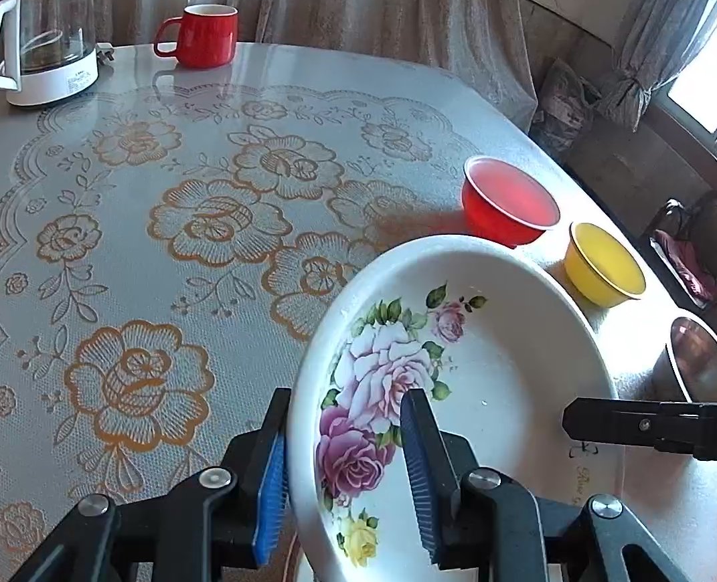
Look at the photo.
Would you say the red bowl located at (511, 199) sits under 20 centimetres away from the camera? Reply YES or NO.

NO.

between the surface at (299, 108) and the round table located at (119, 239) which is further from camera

surface at (299, 108)

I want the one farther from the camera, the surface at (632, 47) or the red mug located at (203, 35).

surface at (632, 47)

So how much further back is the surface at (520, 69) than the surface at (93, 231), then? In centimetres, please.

147.7

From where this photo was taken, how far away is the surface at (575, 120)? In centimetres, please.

217.8

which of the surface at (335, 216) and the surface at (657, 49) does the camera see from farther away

surface at (657, 49)

